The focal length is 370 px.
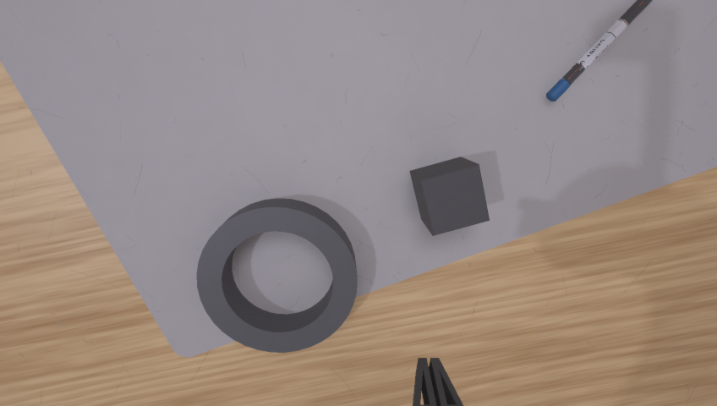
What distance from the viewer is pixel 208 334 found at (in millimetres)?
286

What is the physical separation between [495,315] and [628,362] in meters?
0.13

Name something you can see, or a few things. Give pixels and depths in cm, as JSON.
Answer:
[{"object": "cube", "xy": [450, 194], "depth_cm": 22.7}, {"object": "pencil", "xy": [597, 49], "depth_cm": 23.8}]

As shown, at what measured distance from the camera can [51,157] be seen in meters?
0.25

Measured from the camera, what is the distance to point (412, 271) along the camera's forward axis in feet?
0.92

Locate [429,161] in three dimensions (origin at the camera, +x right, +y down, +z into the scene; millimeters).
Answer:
(50, -30, 259)

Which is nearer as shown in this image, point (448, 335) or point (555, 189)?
point (555, 189)

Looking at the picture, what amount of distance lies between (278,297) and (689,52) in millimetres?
335

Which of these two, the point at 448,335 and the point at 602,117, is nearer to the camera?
the point at 602,117

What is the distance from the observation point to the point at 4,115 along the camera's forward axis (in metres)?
0.24

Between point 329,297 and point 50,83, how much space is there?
0.23m

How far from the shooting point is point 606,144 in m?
0.26

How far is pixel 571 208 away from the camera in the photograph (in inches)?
10.73

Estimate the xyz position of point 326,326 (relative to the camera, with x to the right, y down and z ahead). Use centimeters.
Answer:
(-2.3, 8.8, 26.2)

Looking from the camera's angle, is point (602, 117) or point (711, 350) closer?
point (602, 117)

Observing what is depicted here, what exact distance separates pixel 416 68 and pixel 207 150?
15.1cm

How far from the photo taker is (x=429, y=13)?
0.23 metres

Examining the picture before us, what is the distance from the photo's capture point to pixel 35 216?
25.9cm
